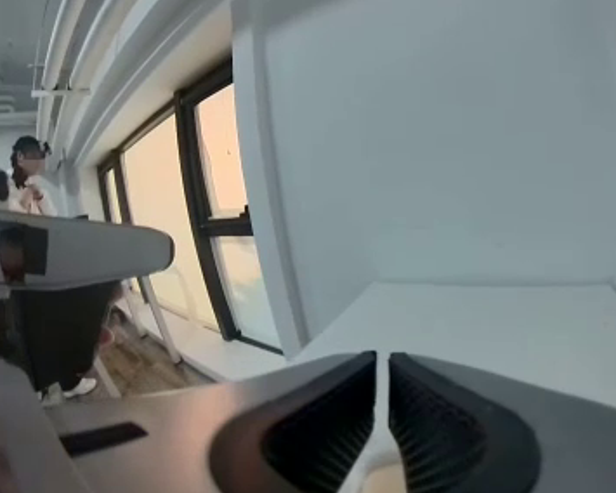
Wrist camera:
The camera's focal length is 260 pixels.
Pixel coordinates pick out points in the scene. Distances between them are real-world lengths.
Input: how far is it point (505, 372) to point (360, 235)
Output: 50.2 cm
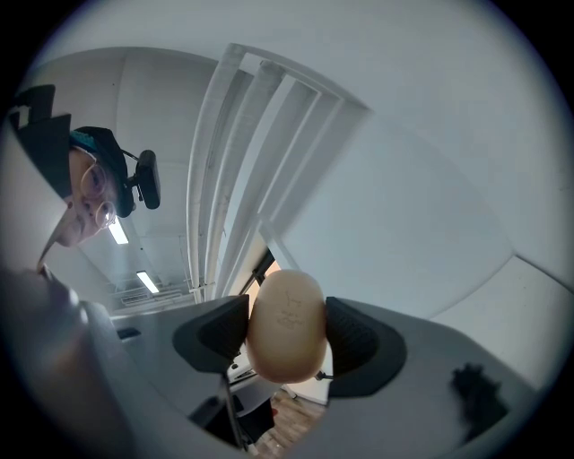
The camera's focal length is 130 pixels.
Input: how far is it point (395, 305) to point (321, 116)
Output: 101.8 cm
